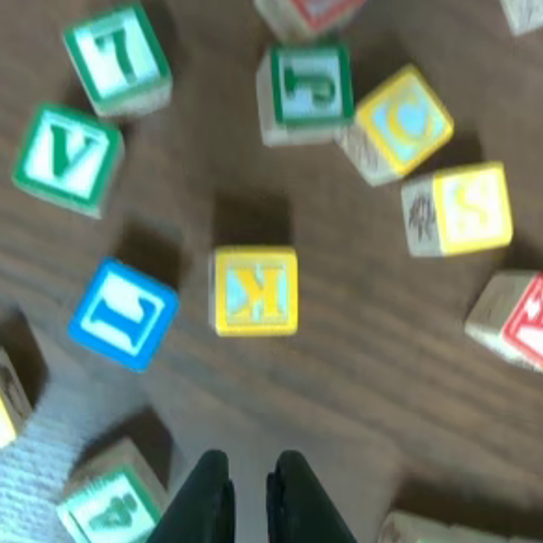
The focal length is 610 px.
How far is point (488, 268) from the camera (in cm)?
26.5
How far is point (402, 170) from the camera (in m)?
0.228
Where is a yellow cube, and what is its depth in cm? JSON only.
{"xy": [255, 270], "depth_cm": 21.9}
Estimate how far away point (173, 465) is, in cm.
24.7
